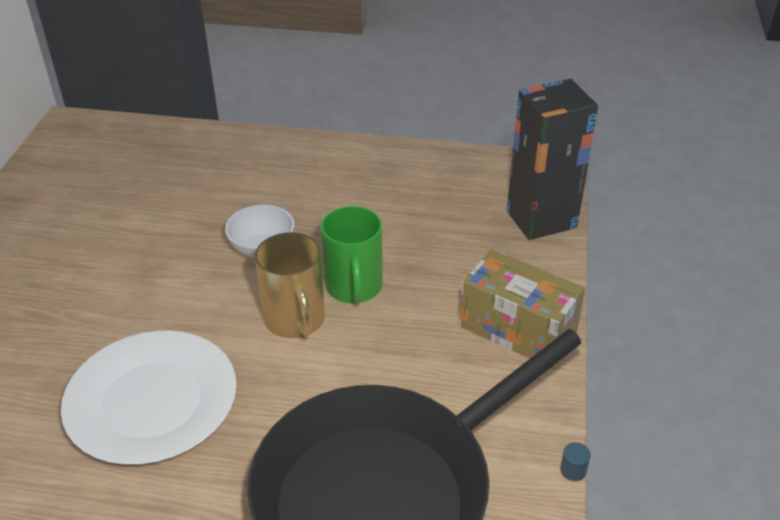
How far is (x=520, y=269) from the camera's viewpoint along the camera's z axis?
108.4 centimetres

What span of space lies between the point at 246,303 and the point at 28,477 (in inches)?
12.93

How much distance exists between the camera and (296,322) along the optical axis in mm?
1091

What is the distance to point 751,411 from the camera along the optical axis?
86.97 inches

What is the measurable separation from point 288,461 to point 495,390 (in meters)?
0.233

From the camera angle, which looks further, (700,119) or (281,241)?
(700,119)

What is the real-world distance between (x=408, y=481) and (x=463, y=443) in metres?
0.070

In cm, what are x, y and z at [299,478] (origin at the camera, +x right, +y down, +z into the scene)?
(-9.5, 22.9, 95.2)

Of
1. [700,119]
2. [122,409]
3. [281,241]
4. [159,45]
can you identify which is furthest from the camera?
[700,119]

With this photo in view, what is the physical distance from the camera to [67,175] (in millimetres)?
1359

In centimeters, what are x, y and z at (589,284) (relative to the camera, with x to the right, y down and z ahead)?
(55.8, 6.9, 254.6)

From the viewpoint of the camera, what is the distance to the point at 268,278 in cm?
105.0

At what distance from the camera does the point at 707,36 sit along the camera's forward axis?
360.9cm

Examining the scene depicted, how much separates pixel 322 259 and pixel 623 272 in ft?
5.122

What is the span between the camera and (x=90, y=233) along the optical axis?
1258 mm

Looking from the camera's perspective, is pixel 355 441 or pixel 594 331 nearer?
pixel 355 441

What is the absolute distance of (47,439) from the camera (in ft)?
3.268
